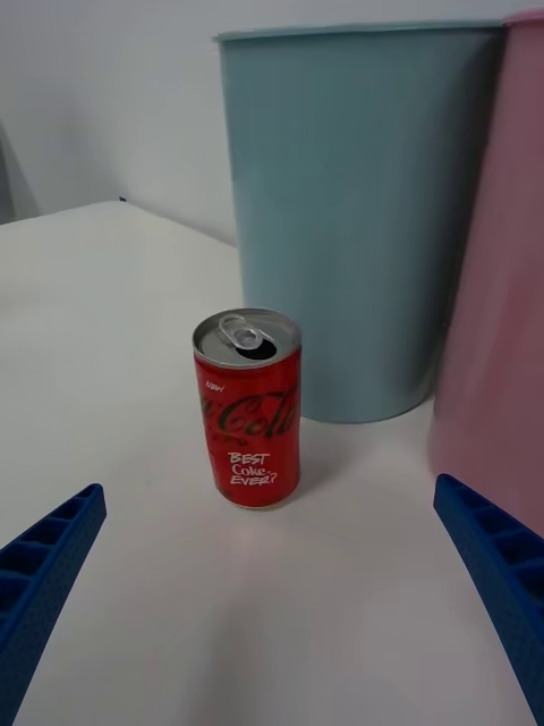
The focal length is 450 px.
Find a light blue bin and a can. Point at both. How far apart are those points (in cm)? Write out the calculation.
Light blue bin: pixel (340, 214), depth ≈ 22.5 cm
Can: pixel (248, 405), depth ≈ 20.6 cm
Gap in the image plane ≈ 10.5 cm
Depth gap = 22.5 − 20.6 = 1.9 cm
Distance = √(gap in the image plane² + depth gap²) = √(10.5² + 1.9²) = 10.7 cm
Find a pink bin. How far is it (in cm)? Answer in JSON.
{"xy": [499, 284], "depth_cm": 18.2}
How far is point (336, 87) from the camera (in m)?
0.189
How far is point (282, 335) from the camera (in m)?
0.213
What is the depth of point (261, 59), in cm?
19.7
